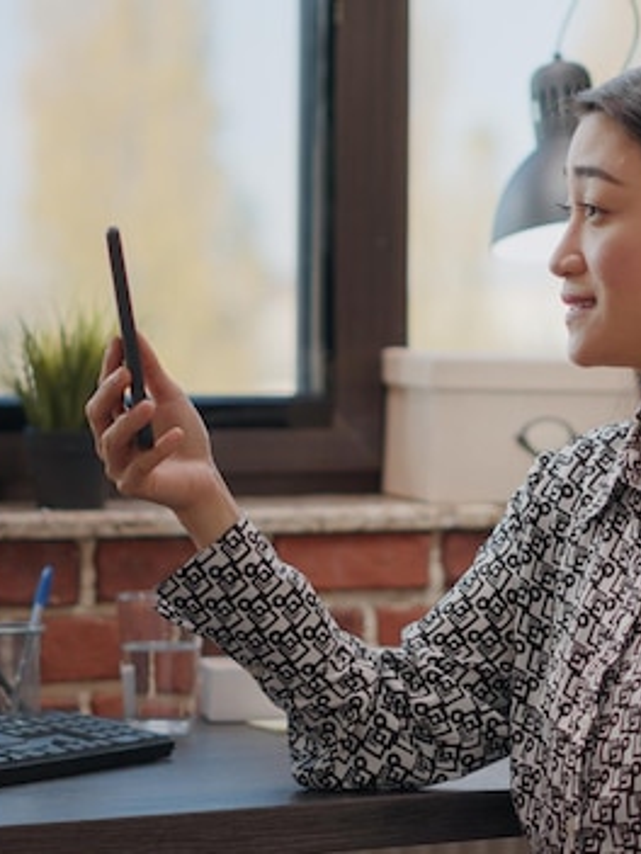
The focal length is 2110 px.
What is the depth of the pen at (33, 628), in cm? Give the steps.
Edges: (50, 564), (17, 710)
Actual size parallel to the image plane ≈ 13.9 cm
Apparent size = √((50 − 17)² + (710 − 564)²) = 150 px
Depth = focal length × actual size ÷ apparent size = 2110 × 13.9 ÷ 150 = 195.5 cm
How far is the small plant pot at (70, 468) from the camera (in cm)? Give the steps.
Edges: (26, 468), (102, 468)
Actual size parallel to the image plane ≈ 7.9 cm
Apparent size = 102 − 26 = 76 px
Depth = focal length × actual size ÷ apparent size = 2110 × 7.9 ÷ 76 = 219.3 cm
